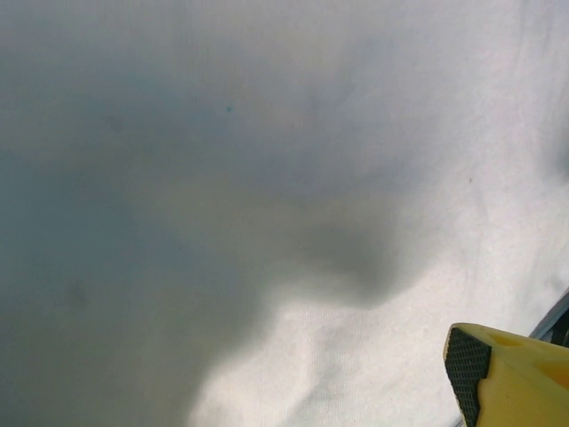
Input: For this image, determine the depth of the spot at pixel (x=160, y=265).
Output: 0.089 m
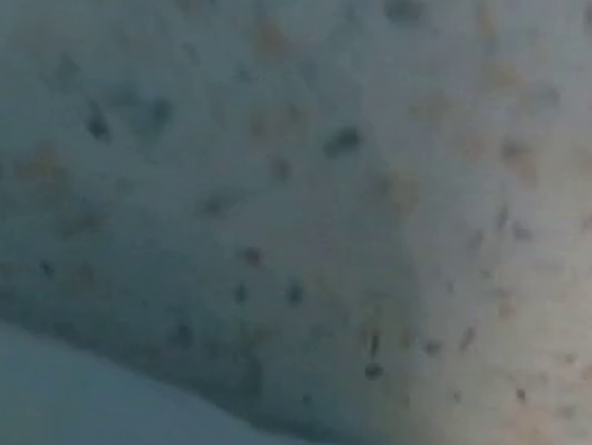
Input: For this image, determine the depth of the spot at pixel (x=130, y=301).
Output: 0.075 m
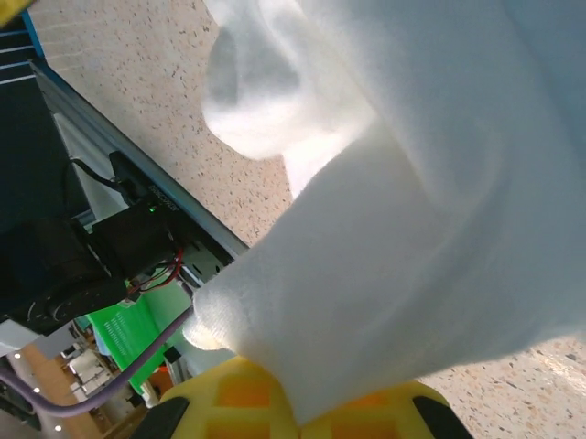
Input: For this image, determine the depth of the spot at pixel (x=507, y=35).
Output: 0.091 m
